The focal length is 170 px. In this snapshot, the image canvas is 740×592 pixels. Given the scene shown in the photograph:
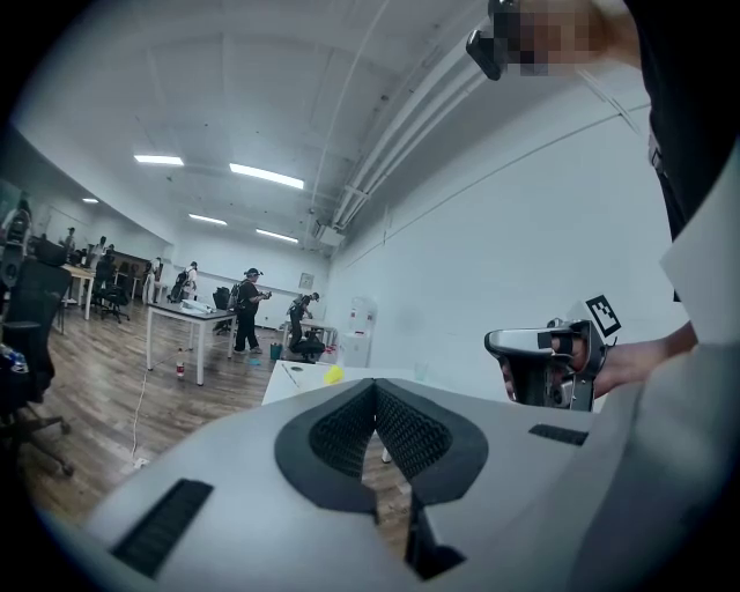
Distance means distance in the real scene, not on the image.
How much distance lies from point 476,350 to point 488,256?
0.57 meters

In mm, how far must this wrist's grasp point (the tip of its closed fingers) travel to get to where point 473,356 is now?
1006

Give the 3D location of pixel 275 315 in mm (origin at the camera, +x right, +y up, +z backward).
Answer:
(-3155, -659, -5246)

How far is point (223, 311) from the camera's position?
220.8 cm

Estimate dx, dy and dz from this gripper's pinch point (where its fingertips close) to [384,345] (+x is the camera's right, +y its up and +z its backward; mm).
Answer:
(115, -467, -1650)

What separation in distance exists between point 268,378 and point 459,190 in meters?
3.00

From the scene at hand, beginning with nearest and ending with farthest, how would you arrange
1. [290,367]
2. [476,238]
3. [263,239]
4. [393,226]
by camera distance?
[290,367], [476,238], [393,226], [263,239]

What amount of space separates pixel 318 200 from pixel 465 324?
388.0cm

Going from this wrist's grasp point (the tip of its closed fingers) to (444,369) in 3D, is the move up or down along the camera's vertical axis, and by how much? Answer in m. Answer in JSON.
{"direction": "down", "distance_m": 0.434}

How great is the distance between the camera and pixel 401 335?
153.8 centimetres

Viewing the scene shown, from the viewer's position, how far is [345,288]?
3.54m

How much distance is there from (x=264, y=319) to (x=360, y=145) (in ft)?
17.72

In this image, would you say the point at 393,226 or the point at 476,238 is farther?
the point at 393,226

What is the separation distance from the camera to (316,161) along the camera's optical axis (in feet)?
8.31

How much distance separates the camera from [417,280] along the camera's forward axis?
1.51 m

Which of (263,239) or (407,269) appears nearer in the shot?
(407,269)

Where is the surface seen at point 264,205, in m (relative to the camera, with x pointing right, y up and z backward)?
(-2.814, 2.336, -3.818)

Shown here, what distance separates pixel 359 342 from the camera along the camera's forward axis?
1930 mm

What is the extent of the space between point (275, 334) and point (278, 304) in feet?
3.49

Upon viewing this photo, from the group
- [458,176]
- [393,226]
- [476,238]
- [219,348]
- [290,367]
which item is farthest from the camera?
[219,348]

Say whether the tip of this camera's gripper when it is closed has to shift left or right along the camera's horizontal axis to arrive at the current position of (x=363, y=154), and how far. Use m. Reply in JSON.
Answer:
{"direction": "left", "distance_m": 0.144}

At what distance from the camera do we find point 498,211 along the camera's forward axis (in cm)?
89.0

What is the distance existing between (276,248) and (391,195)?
14.514 ft

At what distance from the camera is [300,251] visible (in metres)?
5.57

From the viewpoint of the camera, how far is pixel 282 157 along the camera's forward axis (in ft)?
7.91

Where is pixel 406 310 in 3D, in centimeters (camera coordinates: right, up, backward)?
(30.7, -14.1, -156.2)
